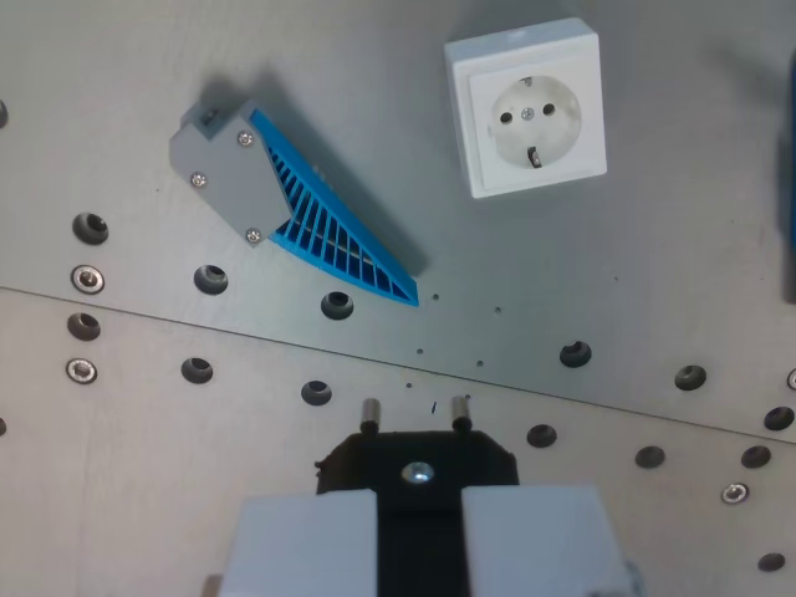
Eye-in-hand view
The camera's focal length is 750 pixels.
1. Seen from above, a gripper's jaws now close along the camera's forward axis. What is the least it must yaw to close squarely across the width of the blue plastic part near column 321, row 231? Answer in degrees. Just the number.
50
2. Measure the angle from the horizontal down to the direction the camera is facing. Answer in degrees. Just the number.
63
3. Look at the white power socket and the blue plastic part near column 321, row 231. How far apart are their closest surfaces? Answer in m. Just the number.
0.059
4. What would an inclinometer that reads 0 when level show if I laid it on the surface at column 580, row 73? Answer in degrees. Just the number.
10
